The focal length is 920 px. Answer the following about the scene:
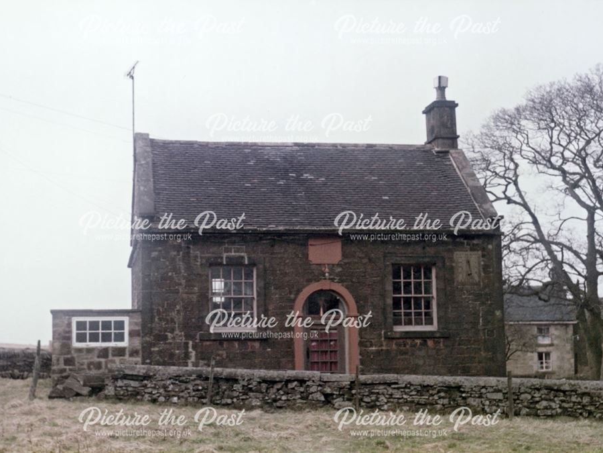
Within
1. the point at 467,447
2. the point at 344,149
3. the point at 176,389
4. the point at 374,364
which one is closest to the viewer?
the point at 467,447

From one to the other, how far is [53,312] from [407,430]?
968cm

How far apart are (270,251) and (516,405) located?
25.3 ft

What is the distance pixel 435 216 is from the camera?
25298mm

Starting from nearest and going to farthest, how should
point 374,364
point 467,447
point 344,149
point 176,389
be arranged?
1. point 467,447
2. point 176,389
3. point 374,364
4. point 344,149

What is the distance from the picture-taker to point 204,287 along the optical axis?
920 inches

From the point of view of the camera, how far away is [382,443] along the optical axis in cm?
1561

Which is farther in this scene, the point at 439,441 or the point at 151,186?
the point at 151,186

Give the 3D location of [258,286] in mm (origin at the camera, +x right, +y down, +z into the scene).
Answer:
(-1111, 1532, 23629)

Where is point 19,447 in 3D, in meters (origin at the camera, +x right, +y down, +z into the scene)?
(-4.29, 3.36, 13.93)

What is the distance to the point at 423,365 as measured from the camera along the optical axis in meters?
24.1

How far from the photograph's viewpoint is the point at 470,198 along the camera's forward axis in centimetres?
2623

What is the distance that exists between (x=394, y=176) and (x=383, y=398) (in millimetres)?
9603

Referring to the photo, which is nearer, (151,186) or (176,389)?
(176,389)

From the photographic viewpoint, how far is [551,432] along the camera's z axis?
55.3ft

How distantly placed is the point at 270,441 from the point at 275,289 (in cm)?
856

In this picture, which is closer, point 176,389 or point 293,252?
point 176,389

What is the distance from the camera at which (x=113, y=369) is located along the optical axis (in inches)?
776

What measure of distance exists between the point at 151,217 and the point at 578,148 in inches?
611

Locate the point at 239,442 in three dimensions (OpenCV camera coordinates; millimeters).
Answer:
(-1029, 3582, 15262)

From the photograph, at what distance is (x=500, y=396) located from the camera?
19147 mm

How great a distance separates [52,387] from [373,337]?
834cm

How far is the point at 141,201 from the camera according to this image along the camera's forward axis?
2393cm
